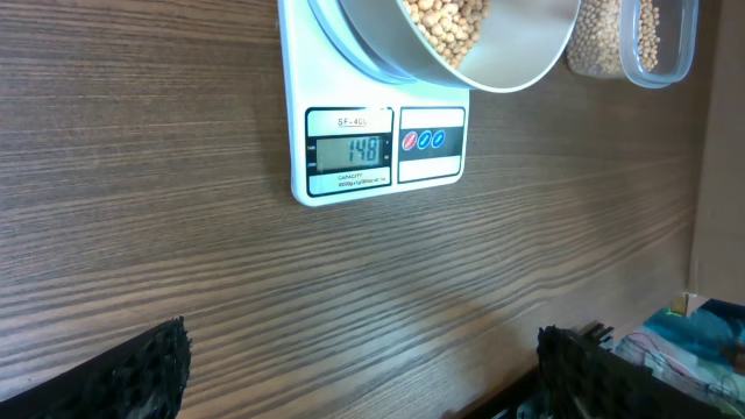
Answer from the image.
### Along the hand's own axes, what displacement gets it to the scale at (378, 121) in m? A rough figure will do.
0.00 m right; 0.01 m up; 0.18 m forward

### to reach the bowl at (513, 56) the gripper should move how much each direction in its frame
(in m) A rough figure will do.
0.09 m right; 0.06 m up; 0.18 m forward

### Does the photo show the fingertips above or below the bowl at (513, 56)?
below

